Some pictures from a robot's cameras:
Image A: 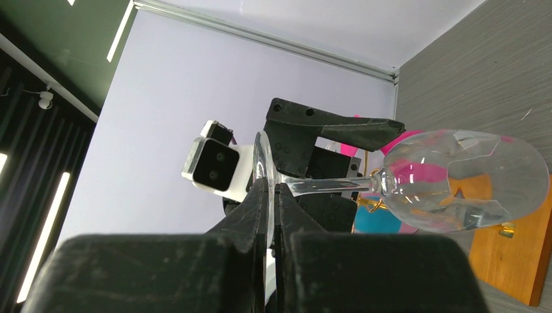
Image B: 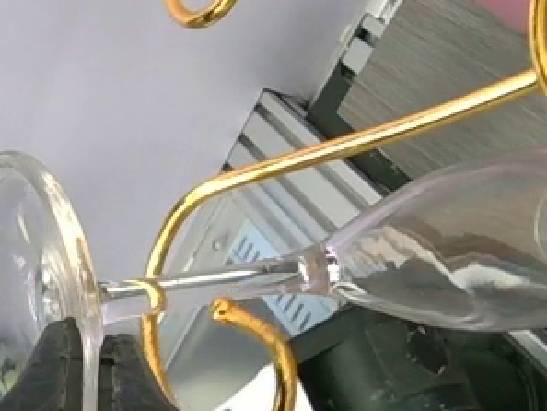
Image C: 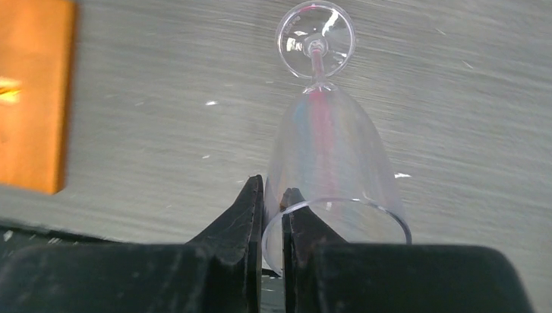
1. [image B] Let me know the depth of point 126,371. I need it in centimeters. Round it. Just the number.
11
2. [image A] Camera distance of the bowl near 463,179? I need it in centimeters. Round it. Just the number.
16
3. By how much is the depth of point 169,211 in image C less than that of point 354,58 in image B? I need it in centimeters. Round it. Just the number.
24
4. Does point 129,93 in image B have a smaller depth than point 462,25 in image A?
yes
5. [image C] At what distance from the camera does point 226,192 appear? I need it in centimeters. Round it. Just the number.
40
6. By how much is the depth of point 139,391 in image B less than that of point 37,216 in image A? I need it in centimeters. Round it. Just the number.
212
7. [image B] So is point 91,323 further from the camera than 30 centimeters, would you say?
no
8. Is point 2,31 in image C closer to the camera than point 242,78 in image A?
yes
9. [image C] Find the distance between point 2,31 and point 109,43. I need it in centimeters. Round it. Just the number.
10
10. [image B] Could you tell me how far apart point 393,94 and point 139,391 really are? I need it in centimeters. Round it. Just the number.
50
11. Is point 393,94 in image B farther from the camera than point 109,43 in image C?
yes
